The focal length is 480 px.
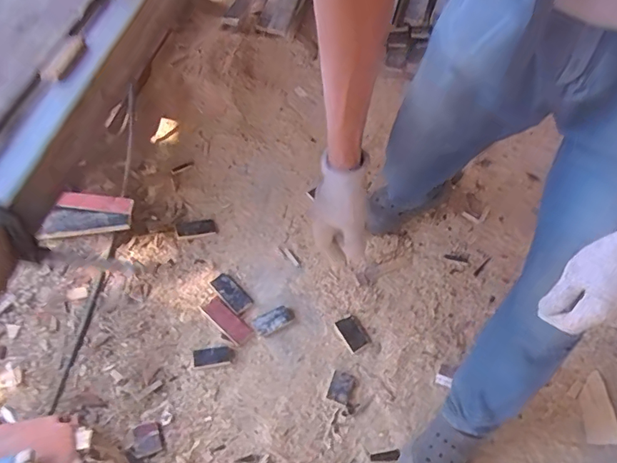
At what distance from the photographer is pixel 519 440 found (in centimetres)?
101.4

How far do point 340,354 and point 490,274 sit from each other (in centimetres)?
44.0

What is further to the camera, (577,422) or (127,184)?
(127,184)

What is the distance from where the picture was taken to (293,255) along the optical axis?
1294mm

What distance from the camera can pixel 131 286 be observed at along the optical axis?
1.17 meters

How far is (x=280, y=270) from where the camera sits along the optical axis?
1266 millimetres

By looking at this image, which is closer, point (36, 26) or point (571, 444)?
point (36, 26)

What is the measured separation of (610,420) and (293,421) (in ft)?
2.23

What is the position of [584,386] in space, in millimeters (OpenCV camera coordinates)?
(612, 344, 1071)

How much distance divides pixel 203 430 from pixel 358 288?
492mm

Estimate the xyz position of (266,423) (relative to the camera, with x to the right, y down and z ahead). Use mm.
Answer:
(-91, 411, 1035)

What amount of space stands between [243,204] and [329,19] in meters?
0.95

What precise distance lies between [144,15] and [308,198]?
876 millimetres

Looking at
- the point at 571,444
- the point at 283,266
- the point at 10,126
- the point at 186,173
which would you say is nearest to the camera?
the point at 10,126

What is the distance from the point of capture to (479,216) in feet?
4.36

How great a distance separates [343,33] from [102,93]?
256mm

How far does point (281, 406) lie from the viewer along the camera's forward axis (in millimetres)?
1058

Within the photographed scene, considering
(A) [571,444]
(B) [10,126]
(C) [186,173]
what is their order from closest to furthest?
(B) [10,126]
(A) [571,444]
(C) [186,173]

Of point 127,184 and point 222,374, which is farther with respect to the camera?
point 127,184

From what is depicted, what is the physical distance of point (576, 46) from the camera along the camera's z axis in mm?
530

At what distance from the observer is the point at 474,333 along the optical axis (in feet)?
3.78

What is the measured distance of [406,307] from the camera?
3.965ft

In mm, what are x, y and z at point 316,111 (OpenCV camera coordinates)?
(27, -395, 1598)
